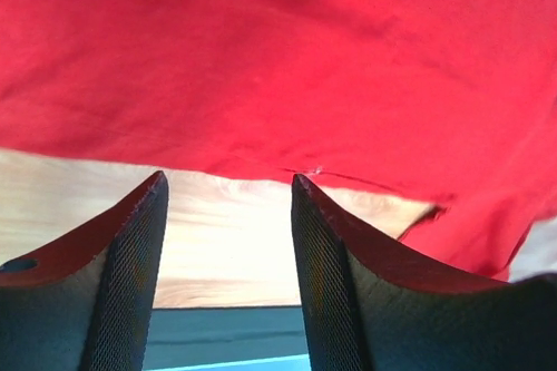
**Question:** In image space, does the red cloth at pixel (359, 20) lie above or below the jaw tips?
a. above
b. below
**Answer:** a

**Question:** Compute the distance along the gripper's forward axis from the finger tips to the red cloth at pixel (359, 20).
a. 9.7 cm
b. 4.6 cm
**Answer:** a

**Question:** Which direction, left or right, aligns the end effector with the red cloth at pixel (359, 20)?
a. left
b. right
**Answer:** b

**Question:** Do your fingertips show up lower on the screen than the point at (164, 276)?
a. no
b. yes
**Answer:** a

